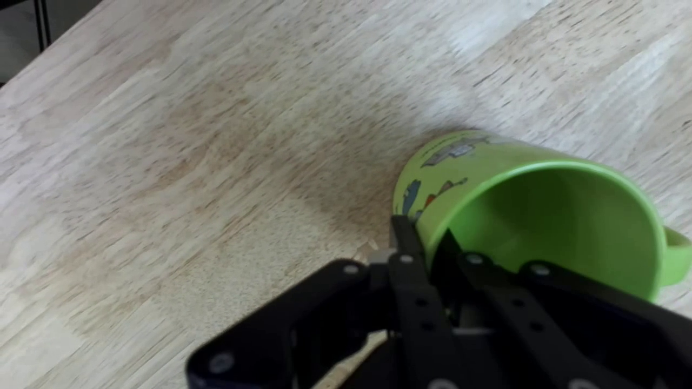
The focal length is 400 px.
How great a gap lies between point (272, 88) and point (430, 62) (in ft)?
0.287

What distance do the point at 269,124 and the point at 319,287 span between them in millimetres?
133

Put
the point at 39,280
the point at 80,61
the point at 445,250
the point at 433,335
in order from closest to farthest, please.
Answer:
the point at 433,335 → the point at 445,250 → the point at 80,61 → the point at 39,280

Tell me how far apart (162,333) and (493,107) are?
0.242 meters

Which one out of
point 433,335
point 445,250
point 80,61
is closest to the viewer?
point 433,335

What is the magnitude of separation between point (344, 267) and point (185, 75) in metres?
0.154

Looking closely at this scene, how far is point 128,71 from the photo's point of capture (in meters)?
0.212

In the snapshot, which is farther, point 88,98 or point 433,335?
point 88,98

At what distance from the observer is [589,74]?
0.220m

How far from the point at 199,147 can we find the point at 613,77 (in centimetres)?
23.4

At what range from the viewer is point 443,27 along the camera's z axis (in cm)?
21.2

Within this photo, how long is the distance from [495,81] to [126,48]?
199 millimetres

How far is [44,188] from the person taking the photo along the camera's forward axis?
22.6 centimetres

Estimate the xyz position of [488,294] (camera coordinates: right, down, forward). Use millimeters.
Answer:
(36, 25, 102)

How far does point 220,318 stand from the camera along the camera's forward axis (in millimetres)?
249

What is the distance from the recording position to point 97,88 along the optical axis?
0.214m

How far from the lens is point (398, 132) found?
0.224m

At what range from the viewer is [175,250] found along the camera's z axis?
9.33 inches

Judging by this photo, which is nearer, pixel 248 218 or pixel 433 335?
pixel 433 335

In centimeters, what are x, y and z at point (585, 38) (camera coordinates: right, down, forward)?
(12.8, -8.6, 21.5)

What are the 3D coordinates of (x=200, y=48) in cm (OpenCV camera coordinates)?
(-7.8, -7.9, 21.1)

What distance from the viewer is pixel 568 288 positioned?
112 millimetres

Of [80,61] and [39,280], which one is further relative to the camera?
[39,280]
